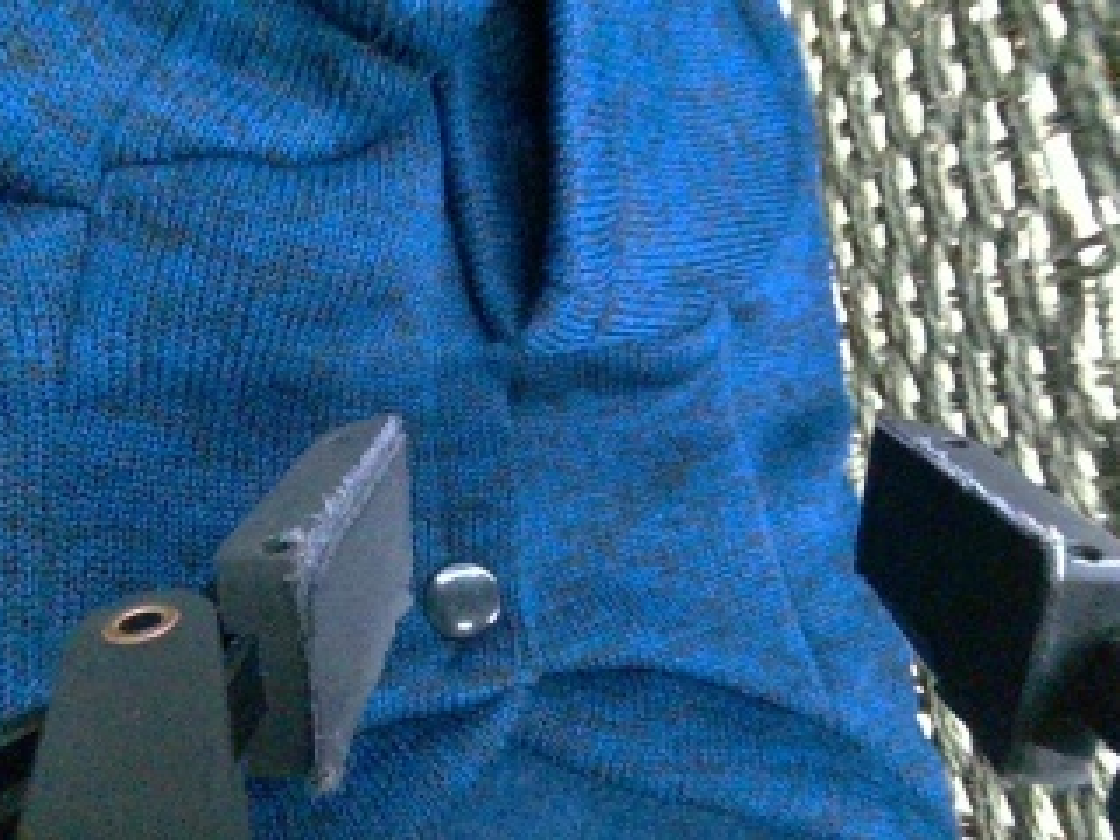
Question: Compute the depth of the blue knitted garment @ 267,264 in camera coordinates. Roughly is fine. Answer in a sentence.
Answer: The blue knitted garment @ 267,264 has a depth from the camera of 11 cm.

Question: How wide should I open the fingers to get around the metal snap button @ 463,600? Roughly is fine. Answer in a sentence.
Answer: The true width of the metal snap button @ 463,600 is 1 cm.

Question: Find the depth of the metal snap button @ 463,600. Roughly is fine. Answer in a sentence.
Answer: The estimated depth of the metal snap button @ 463,600 from the camera is 12 cm.

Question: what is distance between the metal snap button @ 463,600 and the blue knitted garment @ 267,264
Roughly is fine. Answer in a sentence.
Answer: The segment joining the metal snap button @ 463,600 and the blue knitted garment @ 267,264 has a length of 6 cm.

